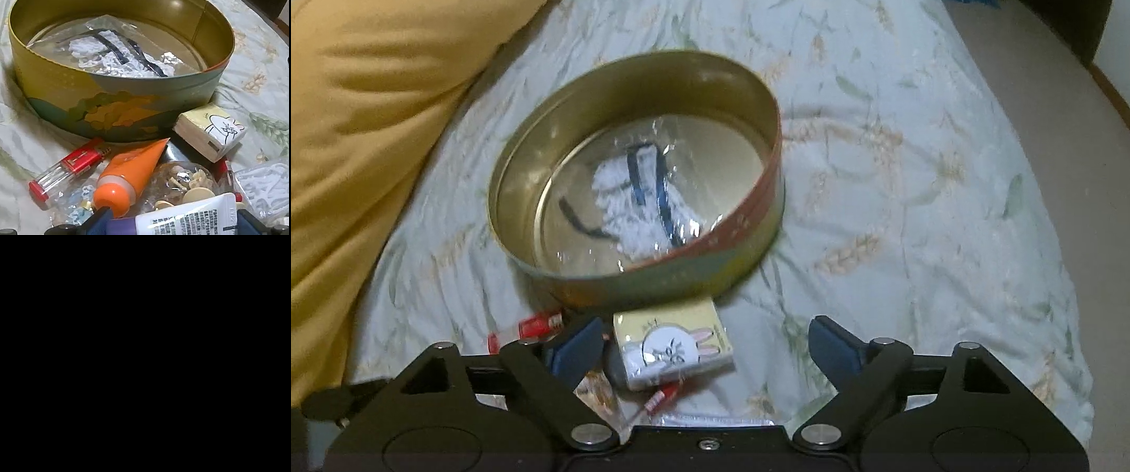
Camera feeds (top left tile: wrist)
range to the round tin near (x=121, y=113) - 235 millimetres
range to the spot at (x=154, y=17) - 410 millimetres
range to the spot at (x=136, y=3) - 400 millimetres
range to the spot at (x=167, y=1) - 395 millimetres
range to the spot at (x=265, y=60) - 425 millimetres
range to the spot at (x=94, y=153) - 240 millimetres
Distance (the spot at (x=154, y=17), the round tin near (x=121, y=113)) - 233 millimetres
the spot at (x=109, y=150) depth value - 252 millimetres
